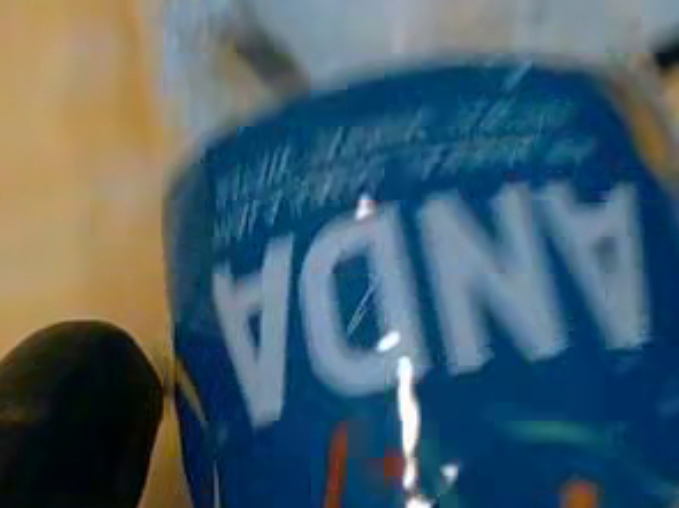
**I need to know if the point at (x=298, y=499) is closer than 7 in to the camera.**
yes

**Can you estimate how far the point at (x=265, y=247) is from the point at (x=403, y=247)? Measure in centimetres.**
The segment joining the point at (x=403, y=247) and the point at (x=265, y=247) has a length of 1.3 cm.

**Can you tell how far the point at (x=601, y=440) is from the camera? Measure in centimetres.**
From the viewpoint of this photo, the point at (x=601, y=440) is 7.5 cm away.

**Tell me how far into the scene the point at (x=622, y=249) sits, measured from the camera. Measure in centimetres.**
The range from the camera to the point at (x=622, y=249) is 8.2 cm.

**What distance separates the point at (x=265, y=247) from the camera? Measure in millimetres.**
The range from the camera to the point at (x=265, y=247) is 85 mm.

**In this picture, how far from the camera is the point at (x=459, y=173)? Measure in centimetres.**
In this image, the depth of the point at (x=459, y=173) is roughly 8.3 cm.

